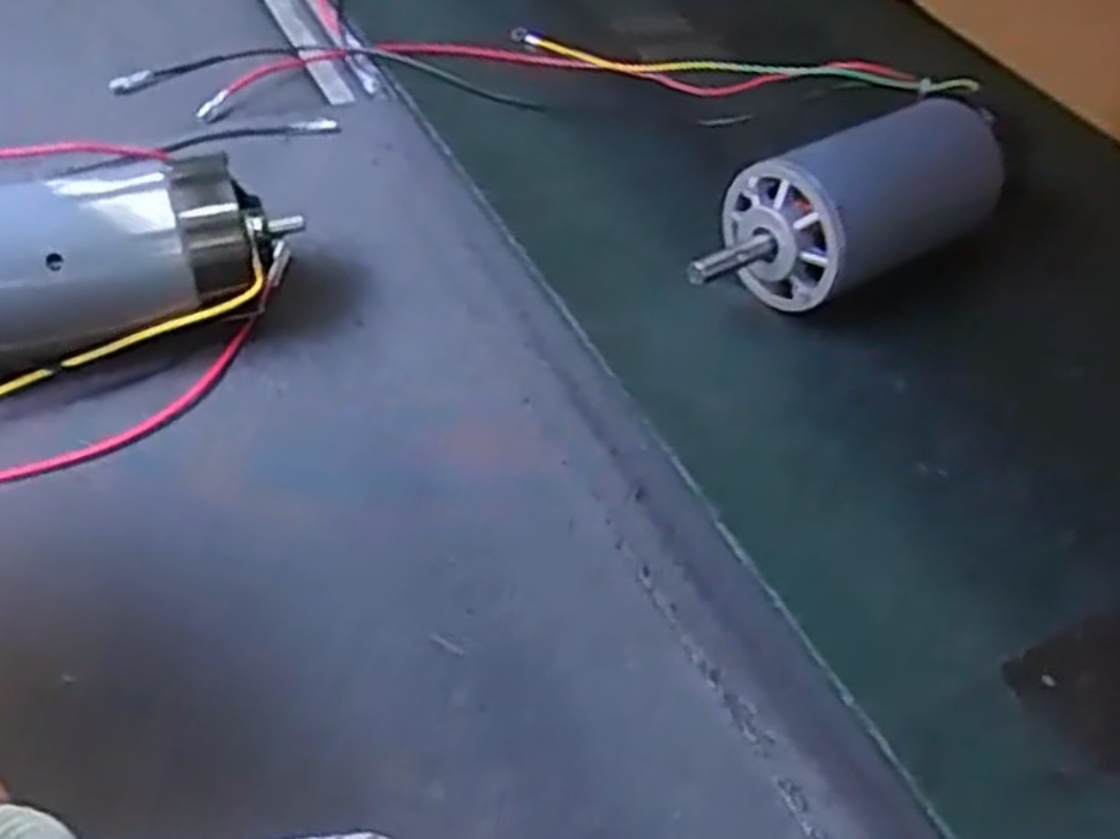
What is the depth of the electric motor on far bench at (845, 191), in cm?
56.2
